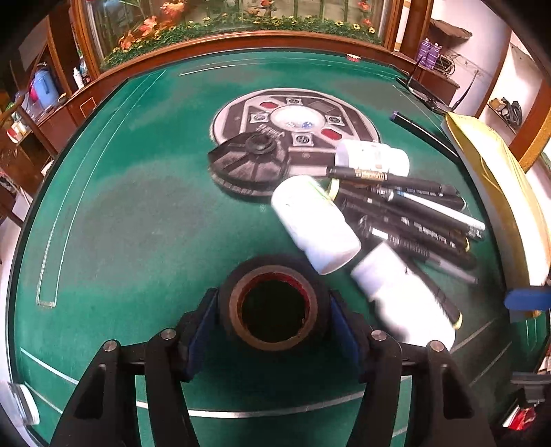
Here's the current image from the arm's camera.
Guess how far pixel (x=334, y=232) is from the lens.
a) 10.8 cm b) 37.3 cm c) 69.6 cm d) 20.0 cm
a
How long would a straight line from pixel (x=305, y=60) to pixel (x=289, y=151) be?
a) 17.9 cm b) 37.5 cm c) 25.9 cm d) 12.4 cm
b
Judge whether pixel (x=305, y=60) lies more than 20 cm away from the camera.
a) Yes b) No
a
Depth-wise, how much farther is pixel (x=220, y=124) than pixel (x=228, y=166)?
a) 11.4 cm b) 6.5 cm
b
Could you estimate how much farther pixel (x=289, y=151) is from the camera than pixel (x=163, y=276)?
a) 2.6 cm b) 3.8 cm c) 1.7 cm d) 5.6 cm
d
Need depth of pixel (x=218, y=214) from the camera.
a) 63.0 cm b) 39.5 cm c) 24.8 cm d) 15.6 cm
d
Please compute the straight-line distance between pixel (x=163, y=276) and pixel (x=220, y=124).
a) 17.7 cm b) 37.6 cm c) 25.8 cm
a
